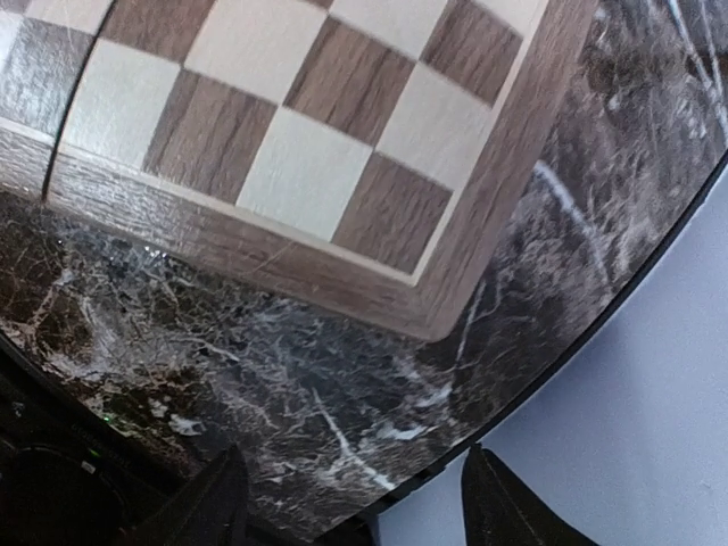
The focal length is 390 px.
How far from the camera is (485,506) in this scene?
81 millimetres

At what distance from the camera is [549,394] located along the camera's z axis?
0.223 m

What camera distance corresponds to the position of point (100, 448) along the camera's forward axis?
14.2 cm

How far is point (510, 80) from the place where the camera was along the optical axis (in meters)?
0.111

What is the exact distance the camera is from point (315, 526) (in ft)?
0.650

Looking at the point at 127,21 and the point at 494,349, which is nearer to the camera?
the point at 127,21

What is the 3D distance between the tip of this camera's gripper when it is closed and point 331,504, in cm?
12.7

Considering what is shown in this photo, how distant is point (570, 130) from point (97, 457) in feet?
0.861

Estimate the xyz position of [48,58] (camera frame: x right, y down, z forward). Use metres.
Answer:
(-0.087, -0.061, 0.076)

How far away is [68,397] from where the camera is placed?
136 millimetres

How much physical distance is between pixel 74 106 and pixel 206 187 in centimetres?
4.8

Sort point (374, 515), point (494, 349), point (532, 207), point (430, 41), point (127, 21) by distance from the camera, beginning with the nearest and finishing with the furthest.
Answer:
point (127, 21)
point (430, 41)
point (532, 207)
point (494, 349)
point (374, 515)

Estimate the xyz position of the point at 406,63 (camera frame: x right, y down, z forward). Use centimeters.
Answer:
(1.6, -6.2, 10.3)

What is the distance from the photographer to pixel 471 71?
10.8 cm

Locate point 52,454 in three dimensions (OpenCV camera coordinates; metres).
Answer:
(-0.129, 0.078, 0.121)

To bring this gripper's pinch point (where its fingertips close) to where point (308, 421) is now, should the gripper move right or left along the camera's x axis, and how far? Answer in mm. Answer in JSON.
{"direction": "left", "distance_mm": 21}

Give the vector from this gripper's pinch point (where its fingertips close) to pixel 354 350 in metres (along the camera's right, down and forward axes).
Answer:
(0.000, -0.020, 0.067)

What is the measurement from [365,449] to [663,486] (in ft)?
0.581

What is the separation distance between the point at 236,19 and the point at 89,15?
0.044m

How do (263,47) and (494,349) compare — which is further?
(494,349)

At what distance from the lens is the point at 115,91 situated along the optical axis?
0.086 m

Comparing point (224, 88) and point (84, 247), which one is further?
point (84, 247)

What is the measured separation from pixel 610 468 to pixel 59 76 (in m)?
0.311

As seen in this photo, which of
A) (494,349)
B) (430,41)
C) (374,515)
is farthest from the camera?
(374,515)

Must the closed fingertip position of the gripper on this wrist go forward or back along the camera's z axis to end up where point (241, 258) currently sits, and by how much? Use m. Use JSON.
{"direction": "forward", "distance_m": 0.017}

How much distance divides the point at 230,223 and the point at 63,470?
13.0 centimetres

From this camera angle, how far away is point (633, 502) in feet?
0.515
